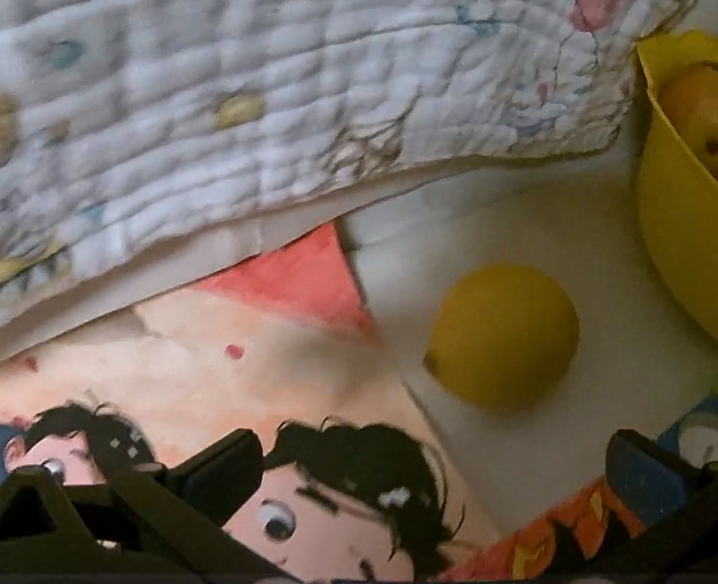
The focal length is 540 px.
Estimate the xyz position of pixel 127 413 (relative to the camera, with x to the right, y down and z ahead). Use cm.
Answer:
(-10.1, 5.1, 21.2)

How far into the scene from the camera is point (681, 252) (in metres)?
0.210

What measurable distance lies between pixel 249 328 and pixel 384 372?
61 millimetres

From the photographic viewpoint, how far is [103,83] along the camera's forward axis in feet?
0.409

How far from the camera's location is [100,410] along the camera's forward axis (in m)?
0.211

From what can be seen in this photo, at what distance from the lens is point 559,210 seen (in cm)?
27.9

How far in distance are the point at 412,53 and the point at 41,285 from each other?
0.140 metres

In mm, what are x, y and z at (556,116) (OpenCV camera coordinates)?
(85, -78, 217)

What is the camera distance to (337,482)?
20.3cm

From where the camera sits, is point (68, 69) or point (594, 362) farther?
point (594, 362)

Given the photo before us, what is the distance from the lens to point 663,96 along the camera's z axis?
8.27 inches

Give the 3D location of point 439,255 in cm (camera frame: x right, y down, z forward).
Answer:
(4.0, -1.8, 26.3)

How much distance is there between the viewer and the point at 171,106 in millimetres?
141

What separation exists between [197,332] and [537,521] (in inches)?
6.33

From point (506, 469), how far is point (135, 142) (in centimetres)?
18.0

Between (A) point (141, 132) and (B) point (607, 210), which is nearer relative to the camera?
(A) point (141, 132)

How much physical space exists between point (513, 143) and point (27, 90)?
0.185m

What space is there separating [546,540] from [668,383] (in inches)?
3.95

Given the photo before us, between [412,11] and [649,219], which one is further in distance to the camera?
[649,219]

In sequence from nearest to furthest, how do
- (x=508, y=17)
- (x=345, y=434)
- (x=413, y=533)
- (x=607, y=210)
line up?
(x=508, y=17)
(x=413, y=533)
(x=345, y=434)
(x=607, y=210)

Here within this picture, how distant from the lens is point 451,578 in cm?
17.9

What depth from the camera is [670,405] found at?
0.216 metres

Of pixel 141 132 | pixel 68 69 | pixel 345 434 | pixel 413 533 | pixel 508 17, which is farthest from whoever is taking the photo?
pixel 345 434
